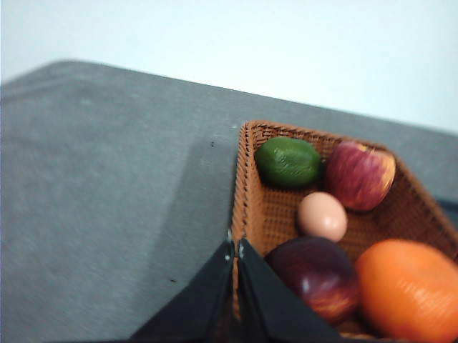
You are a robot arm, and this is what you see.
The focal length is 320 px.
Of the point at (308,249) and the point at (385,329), the point at (385,329) is lower.
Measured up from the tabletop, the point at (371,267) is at 0.059 m.
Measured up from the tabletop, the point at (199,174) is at 0.000 m.
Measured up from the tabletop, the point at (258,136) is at 0.051 m.
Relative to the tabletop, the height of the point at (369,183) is 0.060 m.
